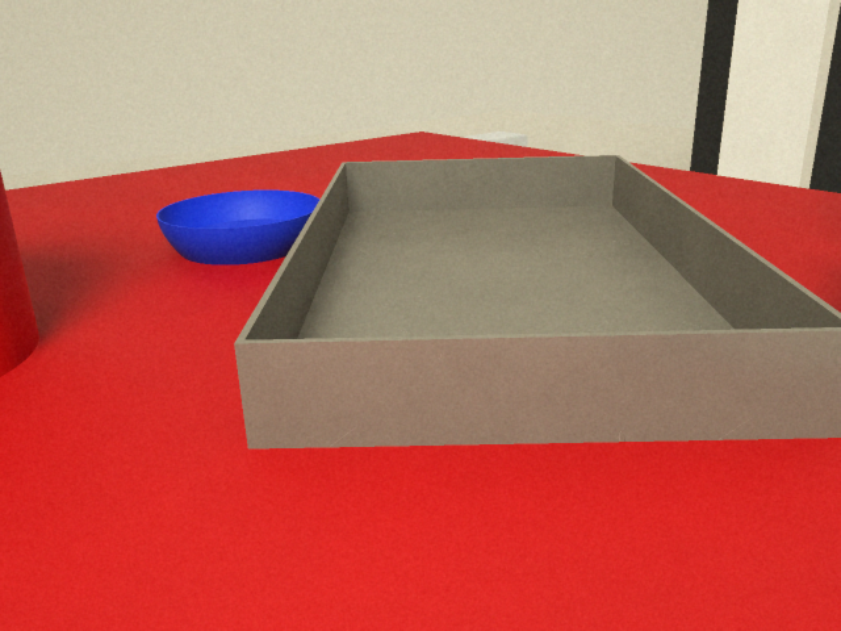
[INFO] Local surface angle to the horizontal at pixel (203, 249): 65°
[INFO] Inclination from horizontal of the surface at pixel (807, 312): 90°
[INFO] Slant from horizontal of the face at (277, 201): 74°
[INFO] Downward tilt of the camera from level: 22°
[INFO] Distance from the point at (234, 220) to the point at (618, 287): 10.8 inches
